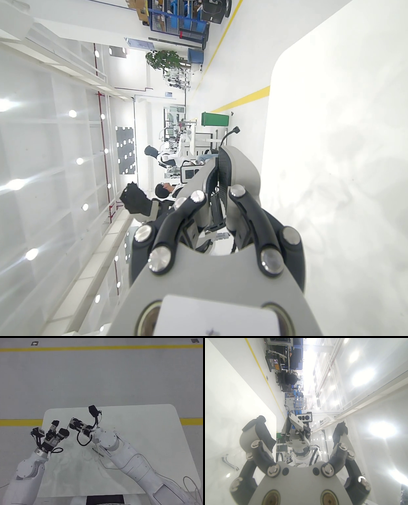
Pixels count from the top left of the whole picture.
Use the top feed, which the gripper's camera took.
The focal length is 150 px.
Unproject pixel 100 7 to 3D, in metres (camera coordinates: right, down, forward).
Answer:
(-2.601, -4.076, 3.617)

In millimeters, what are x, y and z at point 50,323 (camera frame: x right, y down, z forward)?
(-3871, 3920, 4387)

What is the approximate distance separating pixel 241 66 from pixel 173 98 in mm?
5545

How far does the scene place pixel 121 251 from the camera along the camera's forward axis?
263.65 inches

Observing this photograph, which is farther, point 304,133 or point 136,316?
point 304,133

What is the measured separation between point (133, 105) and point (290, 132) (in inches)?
308.87

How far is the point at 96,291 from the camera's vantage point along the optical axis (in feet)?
16.48

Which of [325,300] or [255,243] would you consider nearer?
[255,243]

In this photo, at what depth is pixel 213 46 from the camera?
3359 millimetres

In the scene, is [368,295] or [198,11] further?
[198,11]

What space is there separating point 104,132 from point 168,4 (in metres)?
5.20

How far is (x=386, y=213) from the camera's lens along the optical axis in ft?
0.54

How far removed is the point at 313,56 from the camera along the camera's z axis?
0.24 m

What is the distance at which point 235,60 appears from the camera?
7.248 ft

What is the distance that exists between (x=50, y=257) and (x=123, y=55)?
713.8cm

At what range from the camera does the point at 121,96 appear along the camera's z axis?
6.60m

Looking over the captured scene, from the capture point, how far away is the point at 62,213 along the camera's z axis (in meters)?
4.81

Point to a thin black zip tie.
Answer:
(236, 130)
